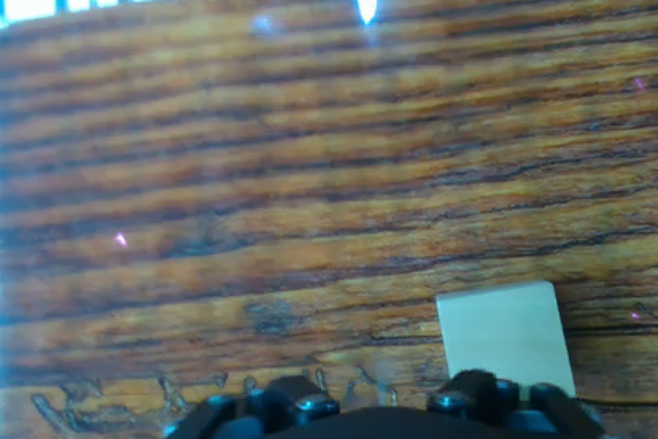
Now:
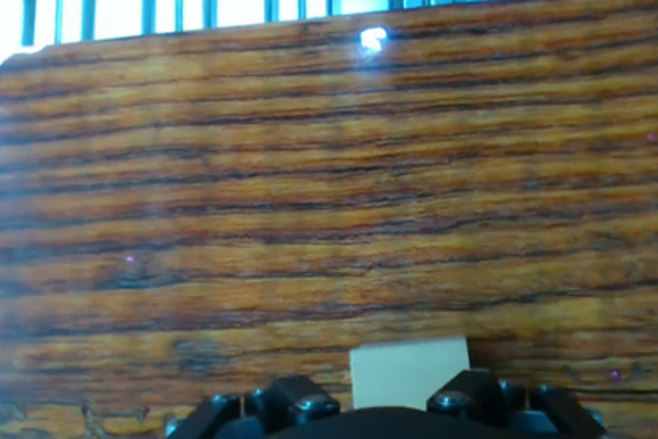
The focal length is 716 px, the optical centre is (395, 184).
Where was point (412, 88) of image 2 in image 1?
[466, 34]
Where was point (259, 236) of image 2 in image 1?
[322, 194]
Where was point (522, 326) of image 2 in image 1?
[592, 268]
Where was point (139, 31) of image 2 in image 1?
out of view
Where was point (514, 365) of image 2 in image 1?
[587, 305]
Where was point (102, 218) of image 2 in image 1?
[159, 186]
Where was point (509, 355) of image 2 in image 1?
[582, 296]
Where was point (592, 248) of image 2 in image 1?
[657, 186]
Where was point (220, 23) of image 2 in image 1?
out of view
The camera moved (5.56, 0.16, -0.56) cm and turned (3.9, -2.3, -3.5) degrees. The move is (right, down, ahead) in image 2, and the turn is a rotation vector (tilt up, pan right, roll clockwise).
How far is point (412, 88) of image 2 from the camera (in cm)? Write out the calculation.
Same point in image 1: (466, 34)
Lens distortion: small
Corrected for the turn = (466, 34) rotated by (-3.9, 2.3, 3.5) degrees = (502, 89)
Shift in x = 502 - 412 = 90 px
Pixels from centre = 502 - 395 = 107 px
Depth = (focal length * move right - pixels from centre * move ahead) / shift = (716 * 5.56 - 107 * (-0.56)) / 90 = (3980.96 - (-59.92)) / 90 = 4040.88 / 90 = 44.9 cm
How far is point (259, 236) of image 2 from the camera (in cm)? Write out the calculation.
Same point in image 1: (322, 194)
Lens distortion: small
Corrected for the turn = (322, 194) rotated by (-3.9, 2.3, 3.5) degrees = (349, 239)
Shift in x = 349 - 259 = 90 px
Pixels from centre = 349 - 395 = -46 px
Depth = (focal length * move right - pixels from centre * move ahead) / shift = (716 * 5.56 - (-46) * (-0.56)) / 90 = (3980.96 - 25.76) / 90 = 3955.2 / 90 = 43.9 cm
